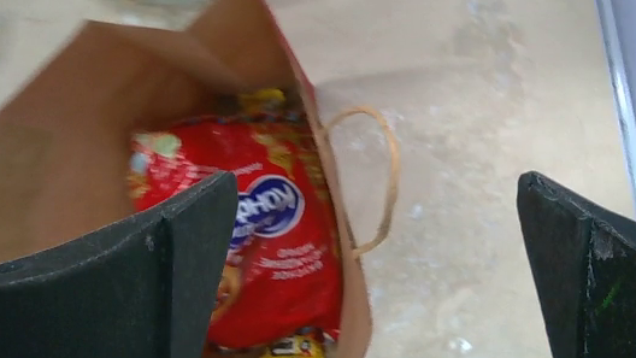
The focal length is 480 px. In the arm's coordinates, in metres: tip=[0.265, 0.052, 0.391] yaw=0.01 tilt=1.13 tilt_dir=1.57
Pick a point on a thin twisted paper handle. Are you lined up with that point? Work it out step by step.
Thin twisted paper handle: pixel (392, 192)
Going straight down, the gripper lands at: (374, 228)
Error right in the picture ≈ 0.020 m
Error up in the picture ≈ 0.040 m
Picture right, in the arm's axes = (cos(yaw), sin(yaw)) = (cos(0.01), sin(0.01)) = (1.000, 0.010)
Picture up, in the arm's axes = (-sin(yaw), cos(yaw)) = (-0.010, 1.000)
Move = error right × picture right + error up × picture up = 0.020 × (1.000, 0.010) + 0.040 × (-0.010, 1.000) = (0.020, 0.040) m
Goal = tip + move = (0.265, 0.052) + (0.020, 0.040) = (0.285, 0.092) m
Length of the move = √(0.020² + 0.040²) = 0.045 m
Lined up (within 0.02 m)? 0.045 ≥ 0.02, so no
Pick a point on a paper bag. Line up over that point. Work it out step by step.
Paper bag: pixel (122, 80)
Going straight down, the gripper lands at: (374, 228)
Error right in the picture ≈ -0.187 m
Error up in the picture ≈ 0.100 m
Picture right, in the arm's axes = (cos(yaw), sin(yaw)) = (cos(0.01), sin(0.01)) = (1.000, 0.010)
Picture up, in the arm's axes = (-sin(yaw), cos(yaw)) = (-0.010, 1.000)
Move = error right × picture right + error up × picture up = -0.187 × (1.000, 0.010) + 0.100 × (-0.010, 1.000) = (-0.188, 0.098) m
Goal = tip + move = (0.265, 0.052) + (-0.188, 0.098) = (0.077, 0.150) m
Length of the move = √((-0.188)² + 0.098²) = 0.212 m
Lined up before the move (within 0.02 m)? 0.212 ≥ 0.02, so no
